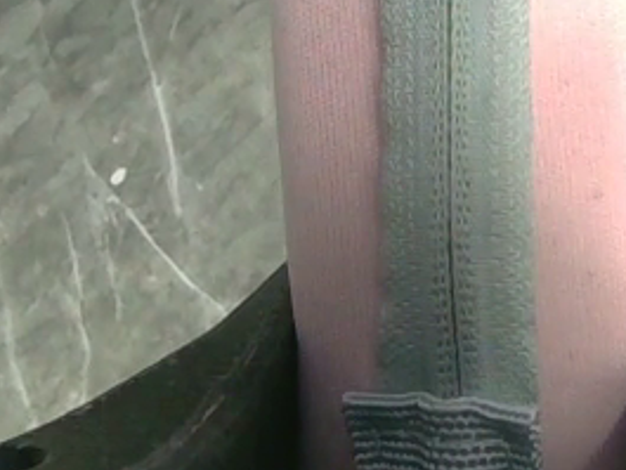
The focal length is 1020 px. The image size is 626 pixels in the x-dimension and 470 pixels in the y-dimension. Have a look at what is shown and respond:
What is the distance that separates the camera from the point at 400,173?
9.9 centimetres

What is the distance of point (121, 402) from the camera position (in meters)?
0.10

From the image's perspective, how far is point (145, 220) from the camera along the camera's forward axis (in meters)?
0.47

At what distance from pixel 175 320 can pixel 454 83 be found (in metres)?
0.39

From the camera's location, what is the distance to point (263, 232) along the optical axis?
1.641ft

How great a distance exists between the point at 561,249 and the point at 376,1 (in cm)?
3.0

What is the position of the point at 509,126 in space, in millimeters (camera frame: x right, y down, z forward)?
(19, -10, 96)

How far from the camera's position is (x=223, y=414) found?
0.305ft

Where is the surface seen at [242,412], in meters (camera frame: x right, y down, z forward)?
(-0.006, 0.016, 0.096)

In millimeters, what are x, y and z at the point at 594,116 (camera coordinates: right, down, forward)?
(28, -12, 98)

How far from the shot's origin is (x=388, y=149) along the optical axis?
0.323ft

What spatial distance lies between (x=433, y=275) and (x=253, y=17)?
16.13 inches

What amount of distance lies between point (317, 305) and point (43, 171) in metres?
0.35

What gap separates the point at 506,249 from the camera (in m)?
0.10

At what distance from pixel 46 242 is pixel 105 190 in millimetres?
32

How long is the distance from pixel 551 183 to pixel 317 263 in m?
0.03

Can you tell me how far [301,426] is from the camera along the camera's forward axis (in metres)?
0.11

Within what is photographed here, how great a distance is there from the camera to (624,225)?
101 mm
